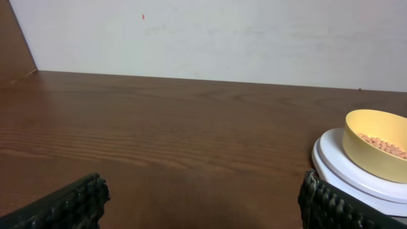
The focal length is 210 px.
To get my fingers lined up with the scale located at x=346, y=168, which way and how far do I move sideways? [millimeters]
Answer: Should be 194 millimeters to the right.
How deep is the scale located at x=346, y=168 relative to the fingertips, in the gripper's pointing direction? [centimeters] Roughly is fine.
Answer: Around 15 centimeters forward.
